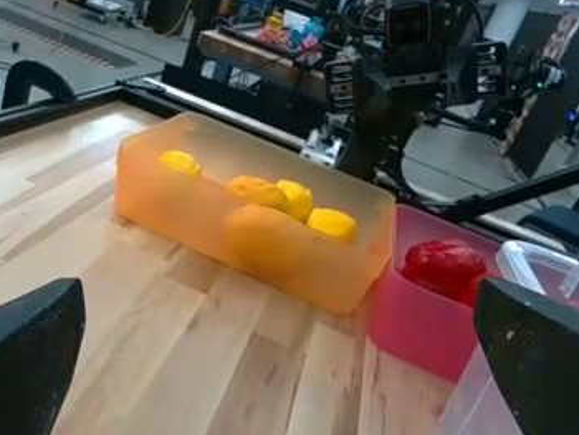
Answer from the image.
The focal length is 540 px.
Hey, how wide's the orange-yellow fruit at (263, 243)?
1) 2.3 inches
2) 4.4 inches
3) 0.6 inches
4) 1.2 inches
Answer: 1
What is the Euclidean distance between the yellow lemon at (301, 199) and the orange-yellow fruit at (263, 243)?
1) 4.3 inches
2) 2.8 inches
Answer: 1
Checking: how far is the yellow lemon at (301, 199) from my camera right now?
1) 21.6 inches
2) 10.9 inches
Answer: 1
